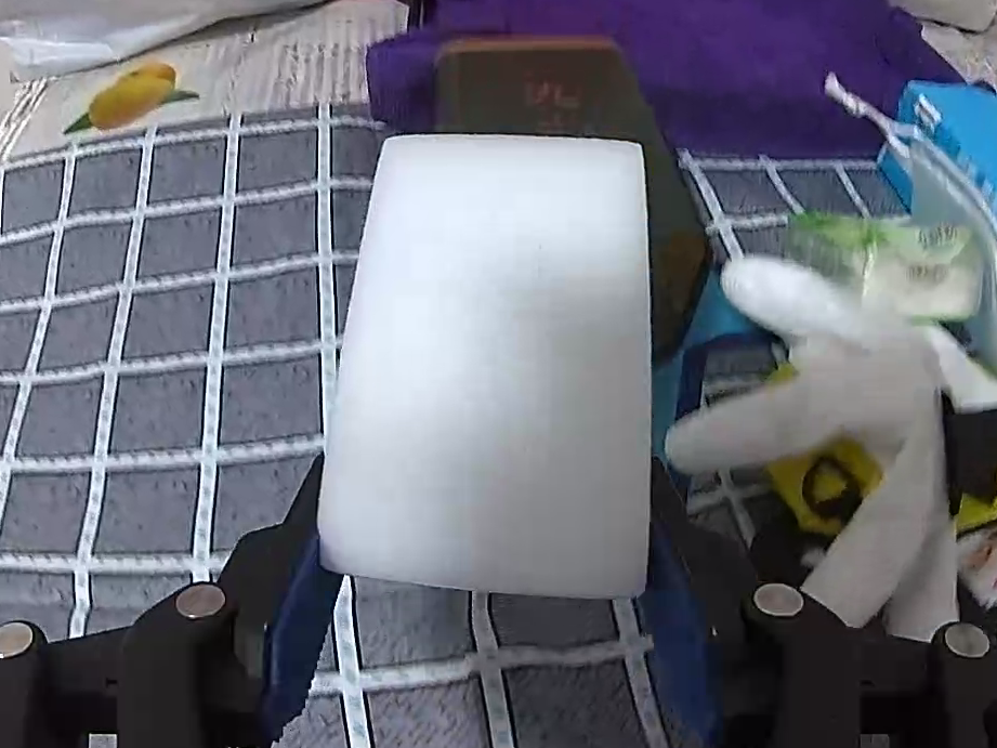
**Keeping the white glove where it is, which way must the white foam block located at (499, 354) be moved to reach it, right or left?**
Right

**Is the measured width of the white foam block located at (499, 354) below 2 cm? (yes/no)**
No

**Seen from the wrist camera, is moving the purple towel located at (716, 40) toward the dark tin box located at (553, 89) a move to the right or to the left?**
Left

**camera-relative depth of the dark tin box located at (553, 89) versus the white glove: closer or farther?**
Farther

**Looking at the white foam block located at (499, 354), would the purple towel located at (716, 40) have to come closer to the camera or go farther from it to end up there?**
Closer

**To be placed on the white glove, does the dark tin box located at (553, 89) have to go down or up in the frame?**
Down

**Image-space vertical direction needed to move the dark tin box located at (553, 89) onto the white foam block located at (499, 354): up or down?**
Down

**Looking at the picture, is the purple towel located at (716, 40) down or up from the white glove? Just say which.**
Up

